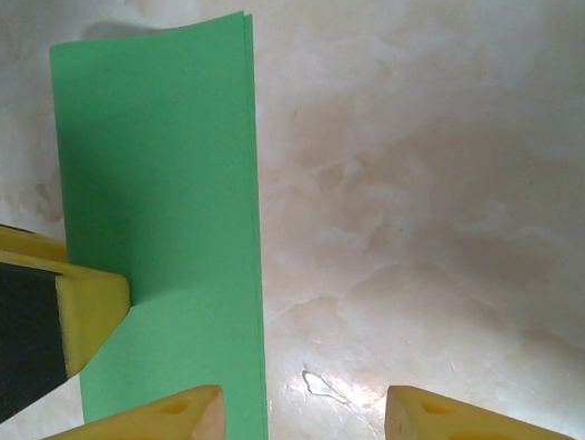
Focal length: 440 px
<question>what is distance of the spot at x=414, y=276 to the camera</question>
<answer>It's roughly 120 mm from the lens.</answer>
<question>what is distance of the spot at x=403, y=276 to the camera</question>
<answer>It's roughly 121 mm from the lens.</answer>
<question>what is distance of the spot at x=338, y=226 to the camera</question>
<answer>It's roughly 132 mm from the lens.</answer>
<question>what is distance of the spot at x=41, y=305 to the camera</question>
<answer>It's roughly 133 mm from the lens.</answer>
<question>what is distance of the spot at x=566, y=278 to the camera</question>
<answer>It's roughly 99 mm from the lens.</answer>
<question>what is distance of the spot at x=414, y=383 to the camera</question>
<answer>It's roughly 122 mm from the lens.</answer>
